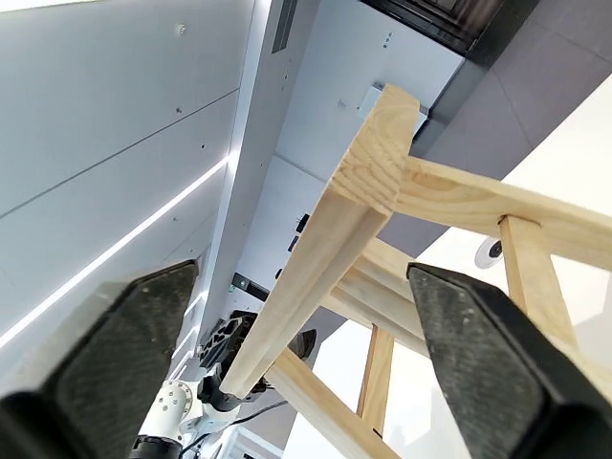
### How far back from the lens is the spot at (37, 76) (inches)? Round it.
The spot at (37, 76) sits about 45 in away.

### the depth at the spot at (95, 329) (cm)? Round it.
Estimated at 6 cm.

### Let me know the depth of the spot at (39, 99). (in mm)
It's 1169 mm away.

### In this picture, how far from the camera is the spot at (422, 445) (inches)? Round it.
Maybe 13 in.

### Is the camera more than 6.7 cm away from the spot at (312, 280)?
yes

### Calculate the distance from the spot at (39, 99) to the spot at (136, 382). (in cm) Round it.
Around 164 cm, point to point.

